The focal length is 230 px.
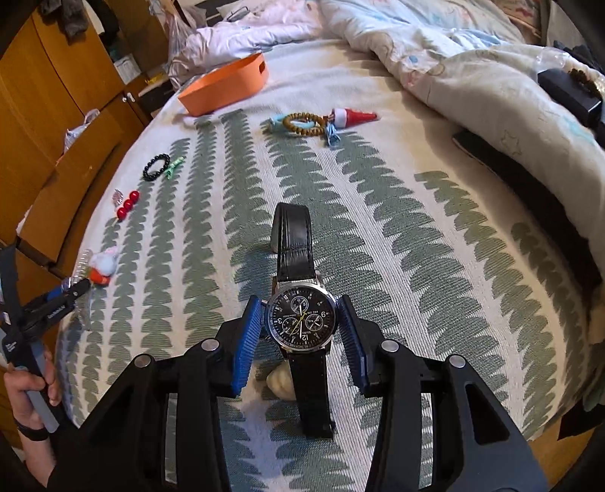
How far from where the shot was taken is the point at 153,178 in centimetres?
33.8

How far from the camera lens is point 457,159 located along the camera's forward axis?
0.726 ft

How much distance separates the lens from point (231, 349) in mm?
78

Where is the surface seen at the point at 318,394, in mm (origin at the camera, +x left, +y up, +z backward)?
(-11, -80, -105)

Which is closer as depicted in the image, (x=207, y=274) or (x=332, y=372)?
(x=332, y=372)

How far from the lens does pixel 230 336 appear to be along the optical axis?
0.085 metres

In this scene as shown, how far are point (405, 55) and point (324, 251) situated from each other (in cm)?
40.2

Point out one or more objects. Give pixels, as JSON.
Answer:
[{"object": "rumpled quilt", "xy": [473, 76]}]

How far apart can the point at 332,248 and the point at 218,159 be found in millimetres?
230

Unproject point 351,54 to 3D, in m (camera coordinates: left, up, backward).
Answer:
(-0.143, 0.509, -0.470)

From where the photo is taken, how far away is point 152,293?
0.216m

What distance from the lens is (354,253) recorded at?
0.175 metres

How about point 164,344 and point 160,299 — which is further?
point 160,299

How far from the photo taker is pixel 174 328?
0.187 meters

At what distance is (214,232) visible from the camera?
0.730 feet

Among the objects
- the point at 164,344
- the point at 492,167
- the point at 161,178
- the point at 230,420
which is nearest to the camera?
the point at 230,420

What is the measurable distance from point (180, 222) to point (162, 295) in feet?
0.296

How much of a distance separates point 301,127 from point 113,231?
12.84 inches
